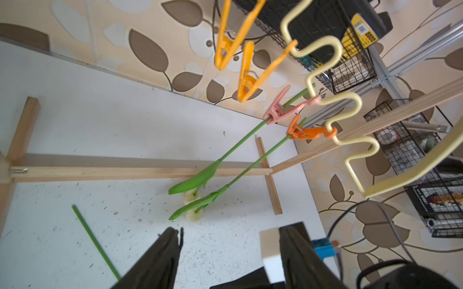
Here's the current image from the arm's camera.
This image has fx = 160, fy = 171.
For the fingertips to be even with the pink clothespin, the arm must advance 130 millimetres.
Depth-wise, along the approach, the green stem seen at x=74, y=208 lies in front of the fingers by 142 millimetres.
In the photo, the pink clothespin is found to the right of the gripper.
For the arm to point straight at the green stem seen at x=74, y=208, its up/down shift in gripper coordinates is 133 millimetres down.
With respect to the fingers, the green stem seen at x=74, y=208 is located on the left.
